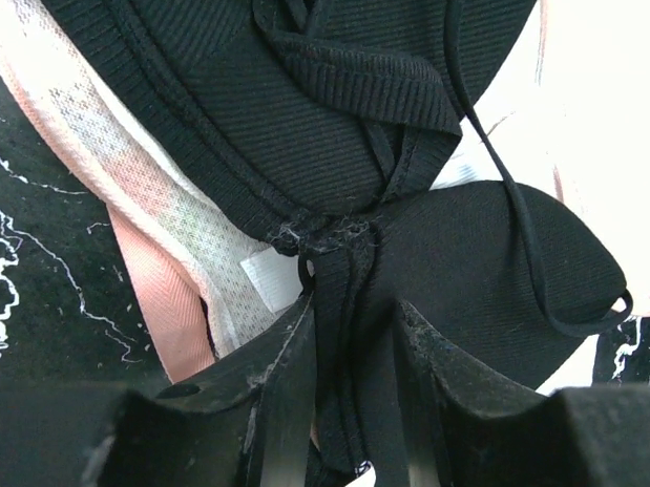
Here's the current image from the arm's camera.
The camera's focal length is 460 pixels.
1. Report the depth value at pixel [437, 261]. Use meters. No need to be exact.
0.15 m
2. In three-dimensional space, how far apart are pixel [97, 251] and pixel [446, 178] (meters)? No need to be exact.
0.12 m
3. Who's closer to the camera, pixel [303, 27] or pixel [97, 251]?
Pixel [303, 27]
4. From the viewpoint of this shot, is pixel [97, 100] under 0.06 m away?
No
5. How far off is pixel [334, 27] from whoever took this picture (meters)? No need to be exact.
0.12 m
